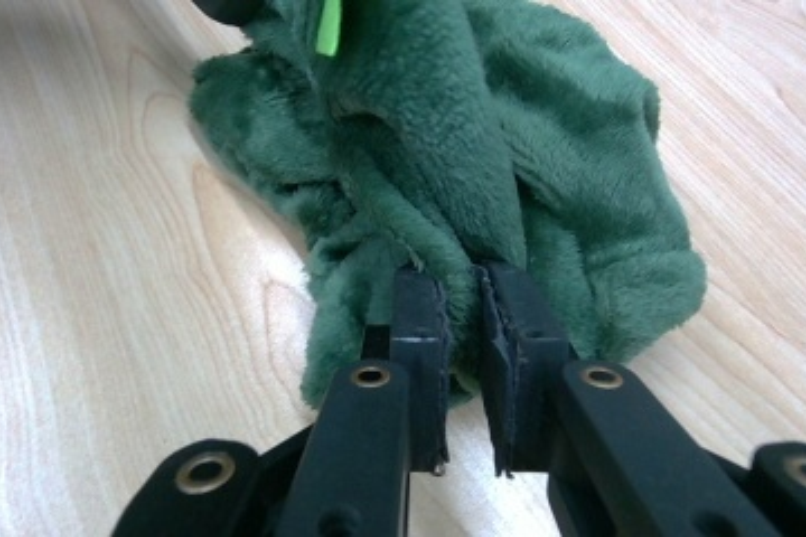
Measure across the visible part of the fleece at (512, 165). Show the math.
Real size ≈ 11.1 cm
Opposite edges: (284, 215), (654, 135)
Size in the image = √((654 − 284)² + (215 − 135)²) = 379 px
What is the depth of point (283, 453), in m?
0.063
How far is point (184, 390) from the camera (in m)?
0.139
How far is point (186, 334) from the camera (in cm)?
14.7
